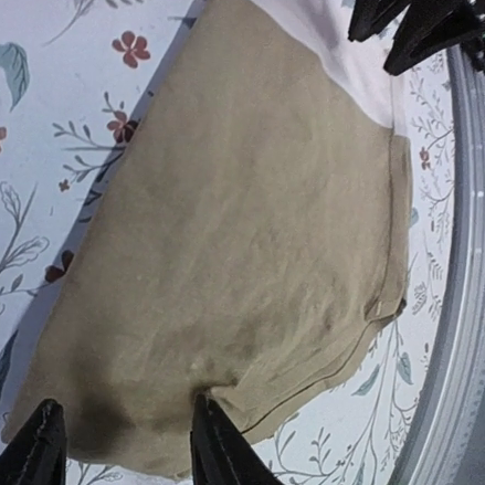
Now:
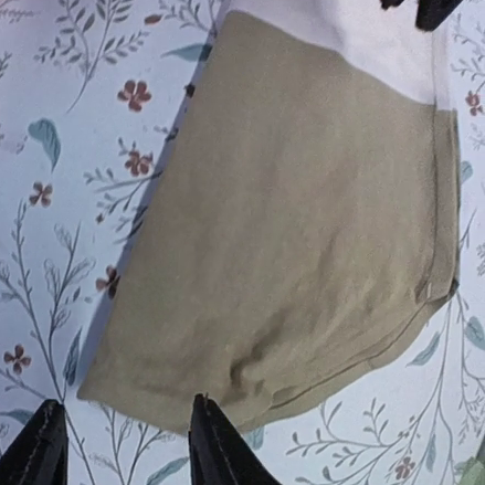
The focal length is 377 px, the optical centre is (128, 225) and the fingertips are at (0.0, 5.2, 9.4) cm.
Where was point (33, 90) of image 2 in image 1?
[8, 6]
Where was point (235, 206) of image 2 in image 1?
[212, 197]
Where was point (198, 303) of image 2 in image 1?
[160, 311]
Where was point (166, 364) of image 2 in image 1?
[118, 385]
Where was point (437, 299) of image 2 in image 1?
[384, 317]
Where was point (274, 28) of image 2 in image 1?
[266, 14]
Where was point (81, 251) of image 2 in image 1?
[31, 224]
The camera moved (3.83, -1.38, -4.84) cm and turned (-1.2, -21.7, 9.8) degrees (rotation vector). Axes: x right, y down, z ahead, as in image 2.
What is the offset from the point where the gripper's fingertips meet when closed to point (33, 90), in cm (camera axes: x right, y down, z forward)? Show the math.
Match in image 1: (8, 6)
Lens distortion: too large to triangulate
Depth by eye ~ 18.6 cm
Right of the camera ~ -5.0 cm
Down from the camera ~ -7.2 cm
Offset = (right, down, depth) - fingertips = (-5.0, -7.2, 18.6) - (0.0, 5.2, 9.4) = (-5.0, -12.4, 9.2) cm
Between the fingers? no
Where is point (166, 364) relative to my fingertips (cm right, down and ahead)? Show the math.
Match in image 1: (118, 385)
Lens distortion: noticeable, but triangulation still works here
Corrected for the turn = (118, 385) rotated by (1.2, 21.7, -9.8) degrees = (295, 374)
Disparity in x = 295 - 166 = 129 px
Pixels from centre = 295 - 128 = 167 px
Depth = (focal length * move right - pixels from centre * move ahead) / disparity = (377 * 3.83 - 167 * (-4.84)) / 129 = (1443.91 - (-808.28)) / 129 = 2252.19 / 129 = 17.5 cm
Right of the camera ~ 1.8 cm
Down from the camera ~ 6.7 cm
Offset = (right, down, depth) - fingertips = (1.8, 6.7, 17.5) - (0.0, 5.2, 9.4) = (1.8, 1.5, 8.1) cm
Between the fingers? no
